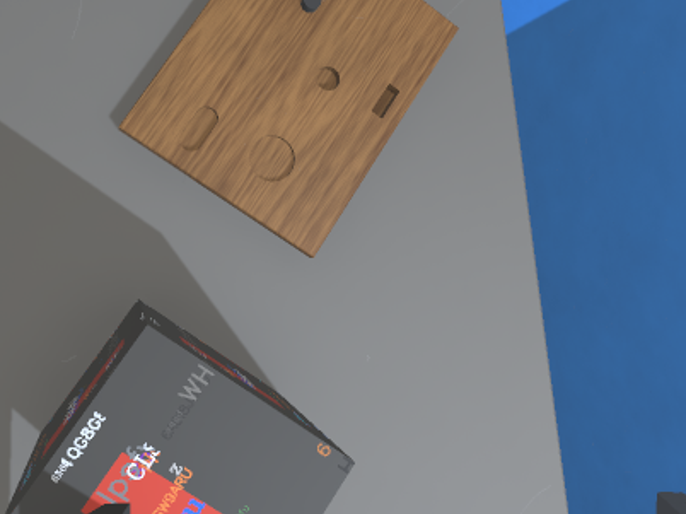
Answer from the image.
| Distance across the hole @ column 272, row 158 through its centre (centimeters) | 2.2 cm |
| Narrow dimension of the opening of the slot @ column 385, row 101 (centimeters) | 0.7 cm |
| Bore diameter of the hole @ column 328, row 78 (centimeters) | 1.2 cm |
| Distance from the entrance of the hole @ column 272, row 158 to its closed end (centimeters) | 0.3 cm |
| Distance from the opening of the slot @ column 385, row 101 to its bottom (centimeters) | 0.8 cm |
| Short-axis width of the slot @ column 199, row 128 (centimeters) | 1.1 cm |
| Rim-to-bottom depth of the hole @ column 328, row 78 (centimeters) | 0.6 cm |
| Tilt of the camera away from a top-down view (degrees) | 16° |
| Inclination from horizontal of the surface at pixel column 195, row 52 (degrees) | 0° |
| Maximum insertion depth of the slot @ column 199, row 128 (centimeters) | 0.4 cm |
